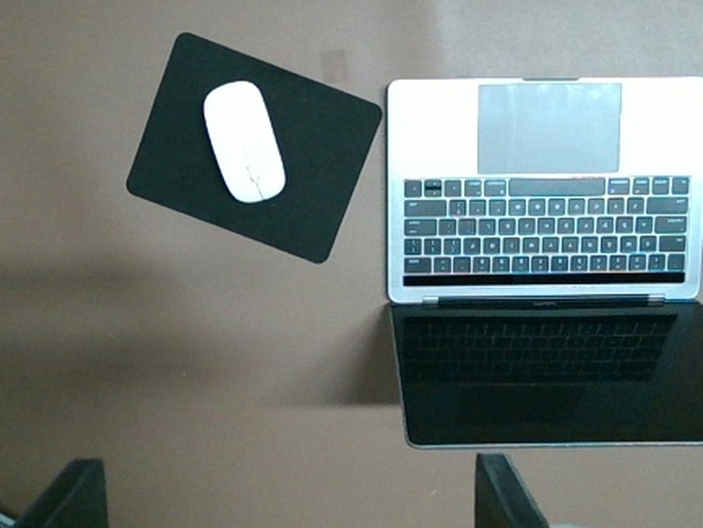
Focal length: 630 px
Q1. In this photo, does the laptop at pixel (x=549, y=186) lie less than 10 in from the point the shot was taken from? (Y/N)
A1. N

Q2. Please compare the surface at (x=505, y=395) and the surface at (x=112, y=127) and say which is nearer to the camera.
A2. The surface at (x=505, y=395)

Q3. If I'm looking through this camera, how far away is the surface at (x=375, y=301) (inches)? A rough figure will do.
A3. About 24 in

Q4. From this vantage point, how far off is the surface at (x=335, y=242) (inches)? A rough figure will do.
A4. About 24 in

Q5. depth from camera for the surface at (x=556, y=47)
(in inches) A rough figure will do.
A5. About 23 in

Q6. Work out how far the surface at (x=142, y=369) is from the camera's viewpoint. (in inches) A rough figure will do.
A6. About 25 in

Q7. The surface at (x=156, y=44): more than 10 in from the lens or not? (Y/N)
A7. Y

